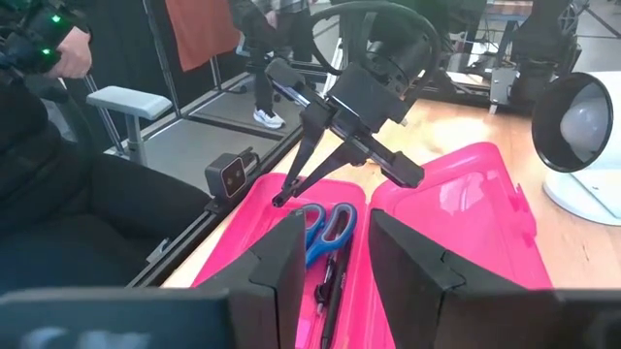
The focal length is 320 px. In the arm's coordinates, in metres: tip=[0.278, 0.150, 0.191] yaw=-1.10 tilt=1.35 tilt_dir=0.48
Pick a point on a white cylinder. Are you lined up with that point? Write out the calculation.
White cylinder: pixel (582, 145)
Where the gripper would land if lowered vertically: below the image
Offset right in the image ~ 0.289 m
Offset up in the image ~ 0.226 m
Image right, in the arm's axes = (cos(yaw), sin(yaw)) = (cos(-1.10), sin(-1.10)) = (0.454, -0.891)
Image up, in the arm's axes = (-sin(yaw), cos(yaw)) = (0.891, 0.454)
Move = offset right * image right + offset up * image up = 0.289 * (0.454, -0.891) + 0.226 * (0.891, 0.454) = (0.333, -0.155) m
New position = tip + move = (0.278, 0.150) + (0.333, -0.155) = (0.611, -0.005) m
Length of the move = sqrt(0.333**2 + (-0.155)**2) = 0.367 m
Lined up (within 0.02 m)? 0.367 >= 0.02, so no
